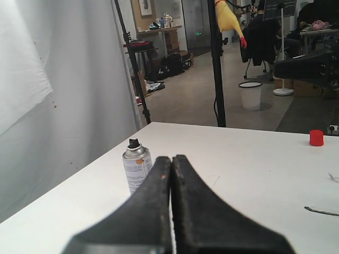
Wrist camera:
Which way is the can at 136,170 from the fingertips, left or right, and how far? Use mm. Use signs: + is right. -67
fingertips to the can at 136,170, forward component along the gripper's axis only? Use mm. 359
